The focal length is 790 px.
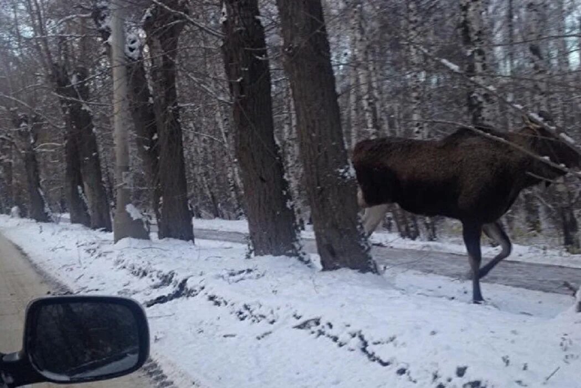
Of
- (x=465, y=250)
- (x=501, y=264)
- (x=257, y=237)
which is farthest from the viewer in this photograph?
(x=465, y=250)

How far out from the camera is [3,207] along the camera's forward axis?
2906 inches

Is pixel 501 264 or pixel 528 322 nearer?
pixel 528 322

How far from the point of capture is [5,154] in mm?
51312

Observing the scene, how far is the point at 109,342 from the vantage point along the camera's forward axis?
3482 millimetres

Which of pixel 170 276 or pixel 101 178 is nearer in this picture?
pixel 170 276

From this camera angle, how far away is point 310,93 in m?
10.5

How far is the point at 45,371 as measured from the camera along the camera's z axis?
3.08 metres

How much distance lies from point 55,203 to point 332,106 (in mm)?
60868

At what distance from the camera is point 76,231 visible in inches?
1067

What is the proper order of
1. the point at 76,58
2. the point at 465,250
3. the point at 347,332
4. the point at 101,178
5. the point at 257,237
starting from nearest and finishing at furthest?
1. the point at 347,332
2. the point at 257,237
3. the point at 465,250
4. the point at 76,58
5. the point at 101,178

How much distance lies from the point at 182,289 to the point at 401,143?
148 inches

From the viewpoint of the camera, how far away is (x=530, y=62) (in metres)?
10.8

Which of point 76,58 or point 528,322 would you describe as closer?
point 528,322

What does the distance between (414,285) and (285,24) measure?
4.29 m

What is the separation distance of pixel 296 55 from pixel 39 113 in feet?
87.3

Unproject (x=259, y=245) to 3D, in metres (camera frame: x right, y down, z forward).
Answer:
(-0.49, 0.81, 12.42)

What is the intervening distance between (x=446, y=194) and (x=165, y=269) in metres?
4.73

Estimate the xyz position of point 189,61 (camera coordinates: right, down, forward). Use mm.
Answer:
(-2142, -2800, 16672)

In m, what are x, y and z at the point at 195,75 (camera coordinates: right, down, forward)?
(-1.95, -2.42, 16.08)

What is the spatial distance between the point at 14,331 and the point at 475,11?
1131cm

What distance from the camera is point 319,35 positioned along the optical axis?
417 inches

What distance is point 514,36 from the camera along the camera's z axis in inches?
676
